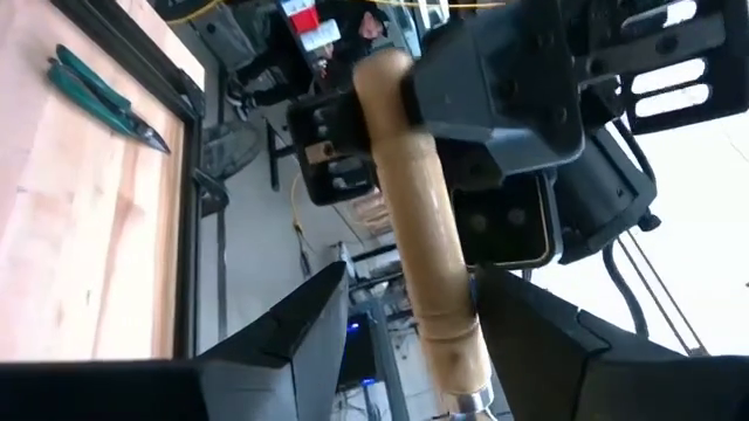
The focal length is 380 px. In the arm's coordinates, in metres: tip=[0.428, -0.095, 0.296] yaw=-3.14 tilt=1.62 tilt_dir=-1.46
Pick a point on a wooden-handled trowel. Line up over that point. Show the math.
Wooden-handled trowel: at (412, 222)
Spot straight below the gripper: left of the picture
Error right in the picture: about -0.018 m (measured in the arm's xy plane; from this camera angle, the point appears right of the landing spot)
Error up in the picture: about -0.011 m
Picture right, in the arm's axes = (cos(yaw), sin(yaw)) = (cos(-3.14), sin(-3.14)) = (-1.000, -0.002)
Picture up, in the arm's axes = (-sin(yaw), cos(yaw)) = (0.002, -1.000)
Move = error right * picture right + error up * picture up = -0.018 * (-1.000, -0.002) + (-0.011) * (0.002, -1.000) = (0.018, 0.011) m
Goal = tip + move = (0.428, -0.095) + (0.018, 0.011) = (0.446, -0.084) m
Length of the move = sqrt(0.018^2 + 0.011^2) = 0.021 m
Lined up before the move (within 0.02 m)? 0.021 >= 0.02, so no
